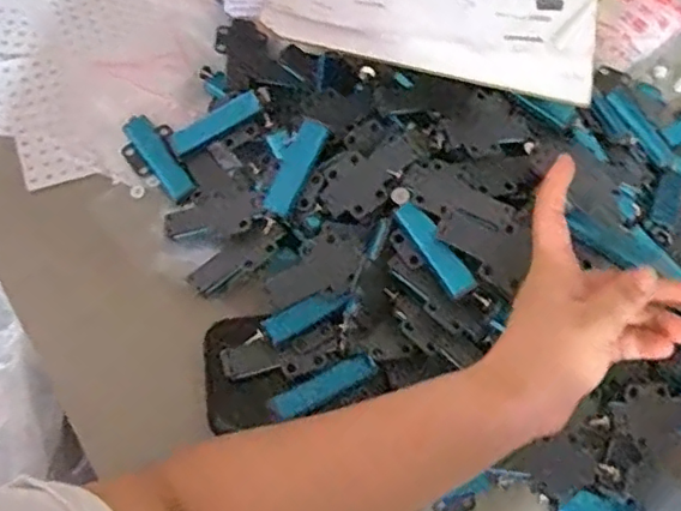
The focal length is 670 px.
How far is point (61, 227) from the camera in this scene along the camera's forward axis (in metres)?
0.513

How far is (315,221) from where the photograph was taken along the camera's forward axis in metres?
0.486

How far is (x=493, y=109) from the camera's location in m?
0.511

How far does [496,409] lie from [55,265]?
346 mm

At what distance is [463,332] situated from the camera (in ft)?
1.459

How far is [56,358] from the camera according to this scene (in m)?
0.504

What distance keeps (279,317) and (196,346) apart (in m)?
0.068

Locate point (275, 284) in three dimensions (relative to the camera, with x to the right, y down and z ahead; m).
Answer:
(-0.047, 0.021, 0.487)

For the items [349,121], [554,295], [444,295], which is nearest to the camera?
[554,295]

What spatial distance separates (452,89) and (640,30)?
21.2 centimetres

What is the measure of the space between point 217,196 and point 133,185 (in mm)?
71

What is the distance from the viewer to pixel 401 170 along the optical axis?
1.562 feet

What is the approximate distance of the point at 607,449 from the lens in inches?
18.06

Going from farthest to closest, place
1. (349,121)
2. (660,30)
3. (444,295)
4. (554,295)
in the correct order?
1. (660,30)
2. (349,121)
3. (444,295)
4. (554,295)

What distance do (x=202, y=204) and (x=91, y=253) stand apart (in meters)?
0.093

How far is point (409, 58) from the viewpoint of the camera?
449 mm

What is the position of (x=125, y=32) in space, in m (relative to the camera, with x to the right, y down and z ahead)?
(-0.185, -0.191, 0.568)

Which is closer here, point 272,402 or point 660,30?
point 272,402

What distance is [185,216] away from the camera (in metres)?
0.508

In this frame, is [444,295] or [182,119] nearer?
[444,295]

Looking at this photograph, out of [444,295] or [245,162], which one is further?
[245,162]

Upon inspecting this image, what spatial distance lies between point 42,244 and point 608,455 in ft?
1.421

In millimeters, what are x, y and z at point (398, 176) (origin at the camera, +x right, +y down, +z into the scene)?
(41, -56, 474)
